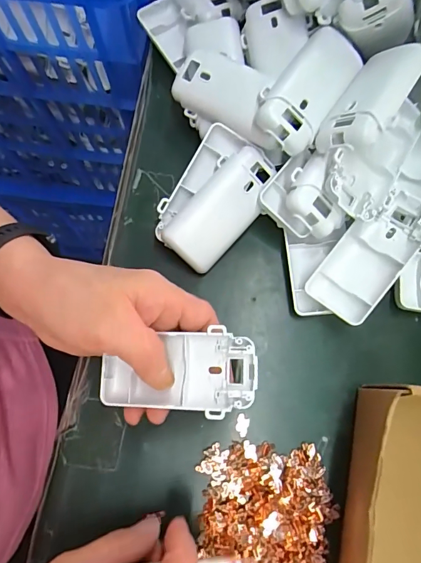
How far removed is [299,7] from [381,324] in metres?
0.227

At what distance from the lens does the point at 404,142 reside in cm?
28.7

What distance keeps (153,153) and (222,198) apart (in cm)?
8.2

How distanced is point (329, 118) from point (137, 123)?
153 mm

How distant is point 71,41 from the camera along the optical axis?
0.388 m

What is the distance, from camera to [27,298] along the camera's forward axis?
0.228 m

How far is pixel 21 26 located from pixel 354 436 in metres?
0.426

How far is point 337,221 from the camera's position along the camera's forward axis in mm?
276

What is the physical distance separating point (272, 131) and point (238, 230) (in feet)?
0.233

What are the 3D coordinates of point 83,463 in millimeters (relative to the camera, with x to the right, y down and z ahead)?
(-85, 122, 271)

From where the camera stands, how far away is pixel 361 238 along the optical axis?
27.9cm

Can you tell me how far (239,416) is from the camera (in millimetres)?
275

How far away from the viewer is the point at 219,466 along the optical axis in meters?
0.268

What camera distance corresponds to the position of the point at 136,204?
12.39 inches

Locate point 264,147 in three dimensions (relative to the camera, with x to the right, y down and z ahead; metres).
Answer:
(0.039, -0.095, 0.290)

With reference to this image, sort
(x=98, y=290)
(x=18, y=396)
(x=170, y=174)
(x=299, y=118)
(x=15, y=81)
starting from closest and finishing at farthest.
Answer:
1. (x=98, y=290)
2. (x=299, y=118)
3. (x=170, y=174)
4. (x=18, y=396)
5. (x=15, y=81)

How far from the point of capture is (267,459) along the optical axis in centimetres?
27.0

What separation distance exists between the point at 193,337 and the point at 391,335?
0.151 m

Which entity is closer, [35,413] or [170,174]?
[170,174]

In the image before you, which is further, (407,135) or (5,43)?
(5,43)

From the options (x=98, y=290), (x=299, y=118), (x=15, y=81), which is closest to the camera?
(x=98, y=290)

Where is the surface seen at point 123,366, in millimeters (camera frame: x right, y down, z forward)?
(-56, 54, 259)
